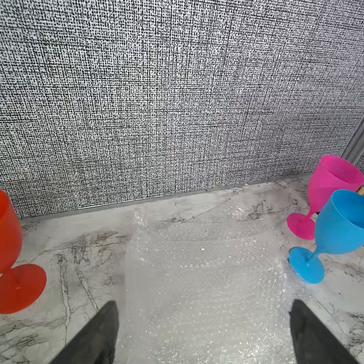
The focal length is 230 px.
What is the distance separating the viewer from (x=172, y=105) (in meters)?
0.460

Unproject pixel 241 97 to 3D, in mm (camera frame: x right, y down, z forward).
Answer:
(132, -172, 491)

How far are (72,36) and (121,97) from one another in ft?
0.355

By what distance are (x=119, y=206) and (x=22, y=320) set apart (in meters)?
0.232

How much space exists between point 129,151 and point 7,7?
0.866ft

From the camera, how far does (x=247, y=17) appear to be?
1.291ft

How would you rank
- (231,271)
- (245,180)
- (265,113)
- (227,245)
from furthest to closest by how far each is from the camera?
1. (245,180)
2. (265,113)
3. (227,245)
4. (231,271)

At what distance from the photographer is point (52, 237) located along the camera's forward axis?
0.451 meters

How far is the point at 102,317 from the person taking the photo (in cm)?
8.4

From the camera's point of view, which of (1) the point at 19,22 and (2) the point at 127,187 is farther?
(2) the point at 127,187

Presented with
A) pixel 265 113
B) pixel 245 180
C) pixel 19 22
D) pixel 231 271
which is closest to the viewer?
pixel 19 22

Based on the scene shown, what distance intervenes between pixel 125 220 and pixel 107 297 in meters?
0.146

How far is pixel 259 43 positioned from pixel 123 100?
0.903 ft

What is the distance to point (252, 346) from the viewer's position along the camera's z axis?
34.4 centimetres

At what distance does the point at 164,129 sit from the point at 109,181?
162mm

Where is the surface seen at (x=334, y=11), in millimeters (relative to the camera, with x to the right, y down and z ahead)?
(294, -310, 422)

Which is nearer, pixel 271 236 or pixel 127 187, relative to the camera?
pixel 271 236

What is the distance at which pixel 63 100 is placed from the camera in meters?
0.402

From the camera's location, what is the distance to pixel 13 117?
397 mm

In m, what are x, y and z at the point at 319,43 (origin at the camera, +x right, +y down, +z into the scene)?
(0.288, -0.271, 0.457)

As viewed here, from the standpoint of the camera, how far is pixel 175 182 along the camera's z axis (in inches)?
22.79

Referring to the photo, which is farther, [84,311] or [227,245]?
[227,245]

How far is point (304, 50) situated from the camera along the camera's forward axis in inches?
18.07
